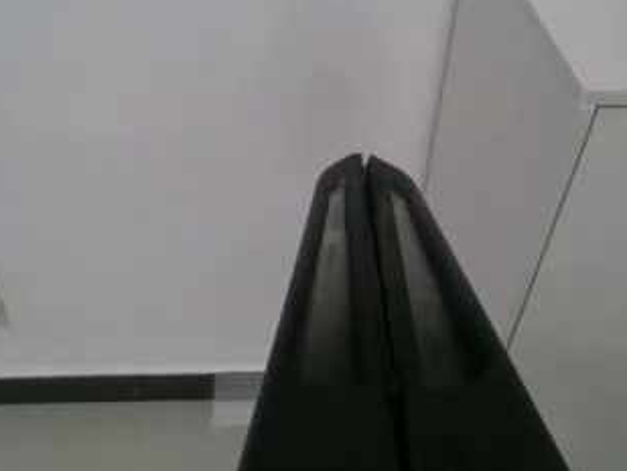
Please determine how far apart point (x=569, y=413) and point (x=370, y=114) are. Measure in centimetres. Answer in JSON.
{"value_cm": 30.9}
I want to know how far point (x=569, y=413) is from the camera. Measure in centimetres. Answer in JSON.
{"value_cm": 52.9}
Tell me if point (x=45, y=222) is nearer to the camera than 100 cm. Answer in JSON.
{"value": true}
